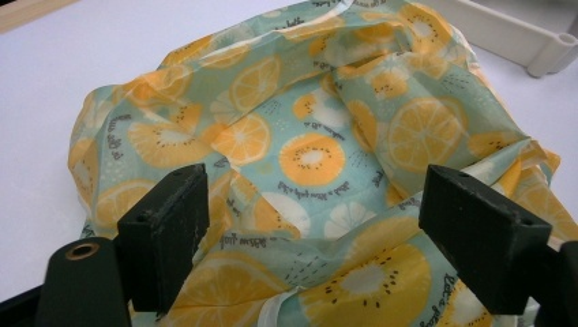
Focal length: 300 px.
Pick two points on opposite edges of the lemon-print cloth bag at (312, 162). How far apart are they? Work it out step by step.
Actual span ≈ 31.4 cm
Opposite edges: (68, 162), (558, 162)
Span in the image = 558 − 68 = 490 px
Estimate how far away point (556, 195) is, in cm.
21.2
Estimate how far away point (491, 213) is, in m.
0.07
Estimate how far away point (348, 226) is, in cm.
19.2
